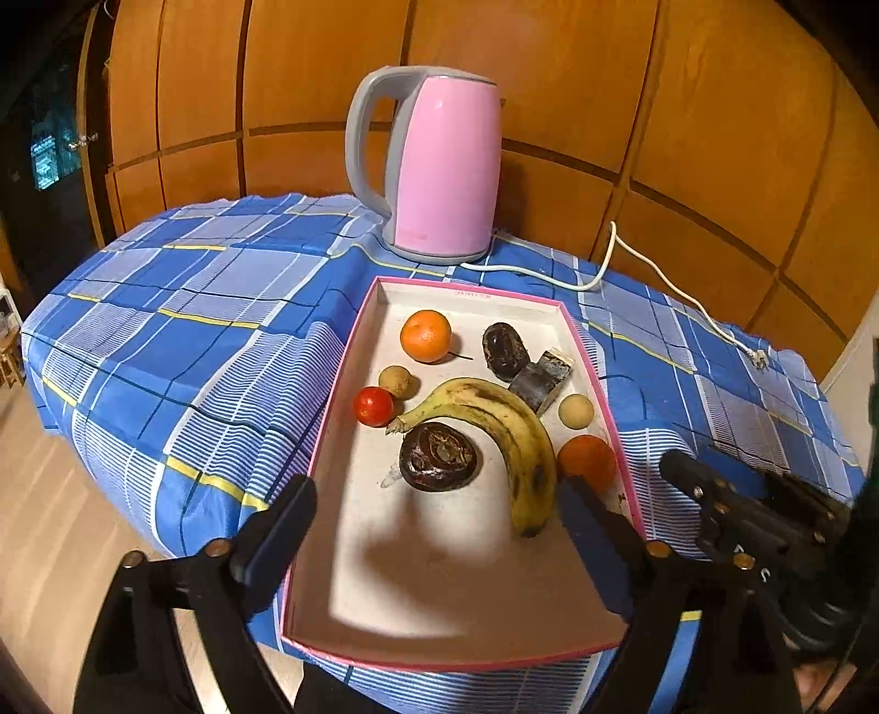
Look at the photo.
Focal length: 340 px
Suppose a depth-based mist overlay is applied to the picture. Which of the pink kettle at (438,201) or the red tomato at (373,405) would be hidden more by the mist? Format: JSON
=> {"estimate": "the pink kettle"}
Dragging both straight at the camera, does the pink kettle at (438,201) reach it before the red tomato at (373,405)? Format: JSON
=> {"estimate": "no"}
